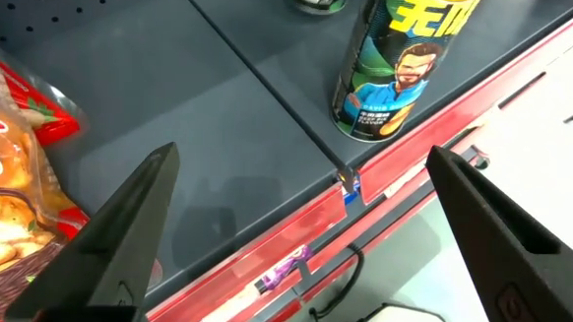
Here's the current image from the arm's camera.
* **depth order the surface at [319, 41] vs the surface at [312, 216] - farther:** The surface at [319, 41]
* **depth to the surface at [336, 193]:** 26.9 cm
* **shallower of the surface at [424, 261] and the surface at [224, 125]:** The surface at [224, 125]
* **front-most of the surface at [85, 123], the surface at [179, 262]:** The surface at [179, 262]
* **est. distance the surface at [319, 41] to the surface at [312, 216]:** 18.3 cm
